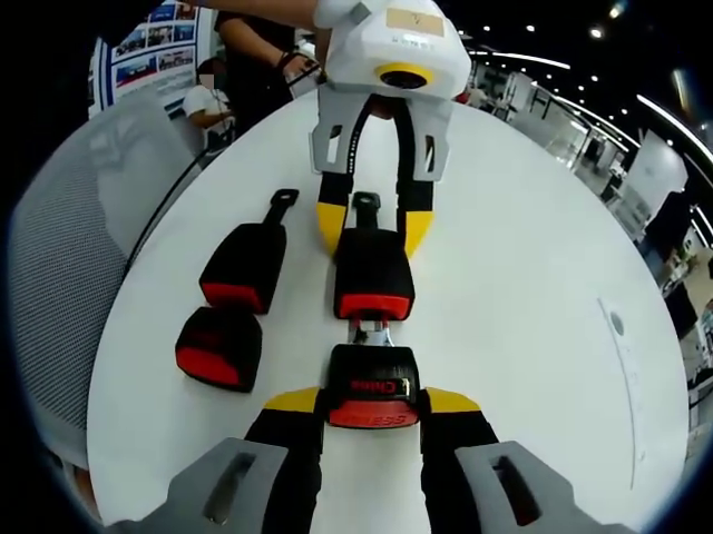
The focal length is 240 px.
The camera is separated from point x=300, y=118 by 468 mm.
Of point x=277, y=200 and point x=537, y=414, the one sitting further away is point x=277, y=200.
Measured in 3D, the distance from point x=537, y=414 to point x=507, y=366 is 52 mm.
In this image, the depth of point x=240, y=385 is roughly 107 mm.
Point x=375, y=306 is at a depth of 149 mm.
